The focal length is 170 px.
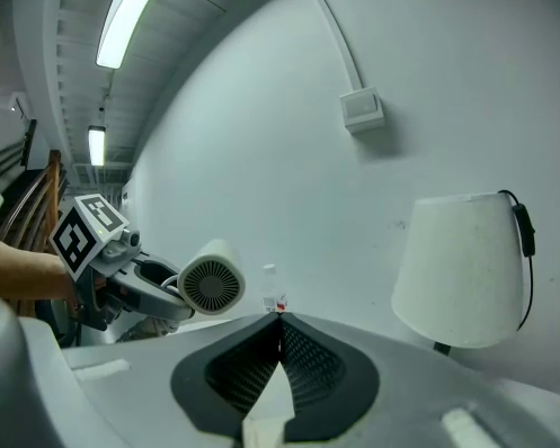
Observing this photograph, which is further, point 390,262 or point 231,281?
point 390,262

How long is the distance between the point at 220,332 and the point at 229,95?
869 mm

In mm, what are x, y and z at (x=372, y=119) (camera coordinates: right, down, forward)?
(194, -222, 304)

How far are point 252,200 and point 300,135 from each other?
0.263 metres

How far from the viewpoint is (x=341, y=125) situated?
15.07 inches

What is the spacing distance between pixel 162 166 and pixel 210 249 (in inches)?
56.51

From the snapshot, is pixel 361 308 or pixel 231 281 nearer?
pixel 231 281

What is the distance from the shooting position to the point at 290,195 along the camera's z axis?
49.1 centimetres

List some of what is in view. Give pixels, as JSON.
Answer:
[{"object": "bag", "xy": [265, 430]}]

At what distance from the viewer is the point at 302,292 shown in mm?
487

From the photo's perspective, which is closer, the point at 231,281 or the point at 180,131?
the point at 231,281

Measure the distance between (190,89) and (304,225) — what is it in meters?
1.182

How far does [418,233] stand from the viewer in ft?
0.634

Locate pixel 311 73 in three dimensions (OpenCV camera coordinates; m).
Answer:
(0.092, -0.451, 0.412)

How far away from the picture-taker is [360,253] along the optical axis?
38.2 centimetres

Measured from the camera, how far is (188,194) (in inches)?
35.34

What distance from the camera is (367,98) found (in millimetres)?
298

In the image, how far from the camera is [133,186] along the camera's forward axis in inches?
86.06
